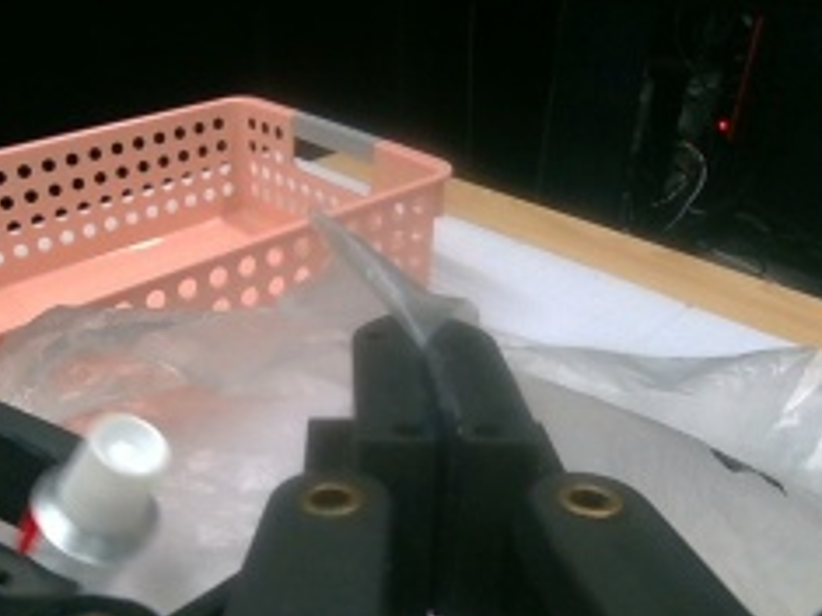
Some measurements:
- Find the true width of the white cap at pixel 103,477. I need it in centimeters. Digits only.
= 2.6
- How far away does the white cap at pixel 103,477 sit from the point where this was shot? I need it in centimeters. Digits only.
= 12.8
